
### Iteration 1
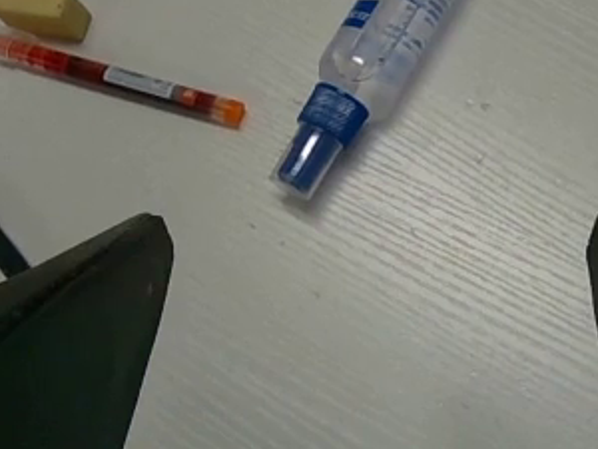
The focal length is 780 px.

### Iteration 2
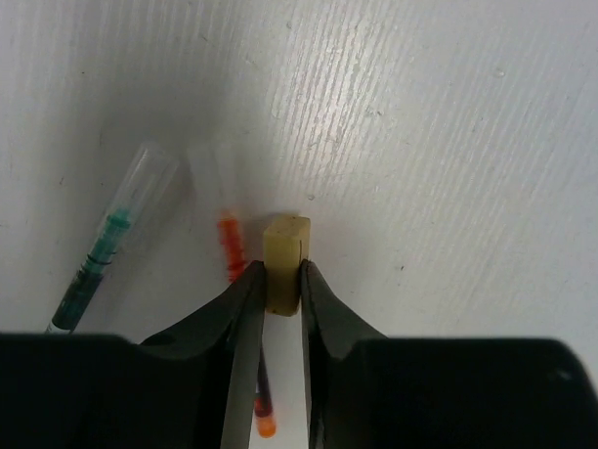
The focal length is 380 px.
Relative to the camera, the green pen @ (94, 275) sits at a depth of fifteen centimetres.
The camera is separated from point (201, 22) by thirteen centimetres.
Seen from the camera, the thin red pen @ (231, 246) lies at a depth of sixteen centimetres.
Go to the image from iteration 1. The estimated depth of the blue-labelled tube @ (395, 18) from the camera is twenty-eight centimetres.
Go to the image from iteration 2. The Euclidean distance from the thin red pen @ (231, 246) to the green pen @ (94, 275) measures six centimetres.
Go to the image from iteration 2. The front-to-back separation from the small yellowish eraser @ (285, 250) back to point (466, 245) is four centimetres.
